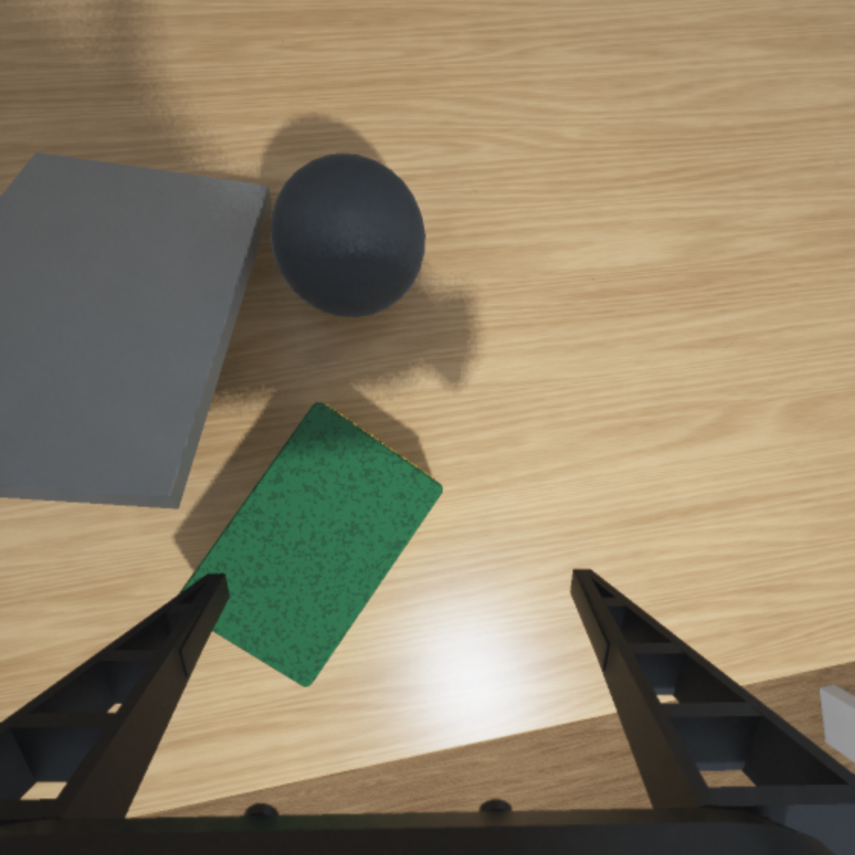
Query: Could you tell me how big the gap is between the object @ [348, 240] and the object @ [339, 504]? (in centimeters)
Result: Roughly 4 centimetres
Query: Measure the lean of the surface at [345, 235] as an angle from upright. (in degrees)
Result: Roughly 71°
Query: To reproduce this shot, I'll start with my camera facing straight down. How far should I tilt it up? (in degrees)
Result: Roughly 7°
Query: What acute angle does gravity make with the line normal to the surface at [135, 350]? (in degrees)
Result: Roughly 32°
